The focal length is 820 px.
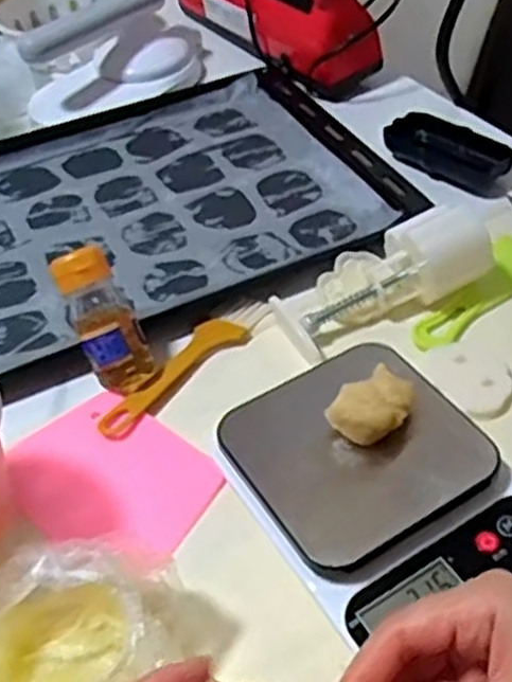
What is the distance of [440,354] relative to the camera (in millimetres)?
530

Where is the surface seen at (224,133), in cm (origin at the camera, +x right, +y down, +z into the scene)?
(-2.9, -19.2, 75.6)

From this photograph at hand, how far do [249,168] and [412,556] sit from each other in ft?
1.326

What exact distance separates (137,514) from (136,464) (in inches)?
1.38

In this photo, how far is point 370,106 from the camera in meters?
0.761

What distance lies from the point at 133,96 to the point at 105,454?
1.385 feet

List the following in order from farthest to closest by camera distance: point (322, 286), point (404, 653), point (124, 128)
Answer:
point (124, 128) > point (322, 286) > point (404, 653)

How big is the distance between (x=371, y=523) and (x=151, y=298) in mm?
265

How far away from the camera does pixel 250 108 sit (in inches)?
30.80

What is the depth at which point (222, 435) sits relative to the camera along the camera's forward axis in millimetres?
459

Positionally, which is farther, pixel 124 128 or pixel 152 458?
pixel 124 128

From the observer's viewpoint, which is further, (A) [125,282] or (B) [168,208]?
(B) [168,208]

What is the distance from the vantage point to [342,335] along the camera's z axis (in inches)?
22.06

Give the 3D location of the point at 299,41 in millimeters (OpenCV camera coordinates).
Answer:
(42, -291, 789)

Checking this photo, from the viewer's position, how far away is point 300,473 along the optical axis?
437 millimetres

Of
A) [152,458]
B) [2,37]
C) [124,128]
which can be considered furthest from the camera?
[2,37]

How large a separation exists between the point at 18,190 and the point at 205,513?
387mm

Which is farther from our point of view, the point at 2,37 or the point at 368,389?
the point at 2,37

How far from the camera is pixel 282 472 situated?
0.438m

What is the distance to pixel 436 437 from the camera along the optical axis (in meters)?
0.439

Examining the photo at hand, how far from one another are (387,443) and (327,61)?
1.535 ft

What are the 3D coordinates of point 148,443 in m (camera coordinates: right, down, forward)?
(-0.065, 0.062, 0.502)

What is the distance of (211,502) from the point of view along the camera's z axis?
46.3 centimetres
